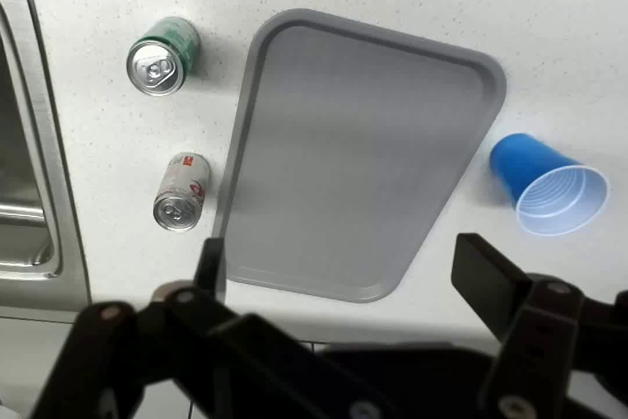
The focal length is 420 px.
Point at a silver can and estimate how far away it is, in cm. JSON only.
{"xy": [182, 192], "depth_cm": 48.8}
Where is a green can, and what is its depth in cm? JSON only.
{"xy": [165, 54], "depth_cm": 39.4}
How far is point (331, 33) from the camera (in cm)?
47.3
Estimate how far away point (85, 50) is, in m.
0.494
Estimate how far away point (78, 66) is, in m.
0.505
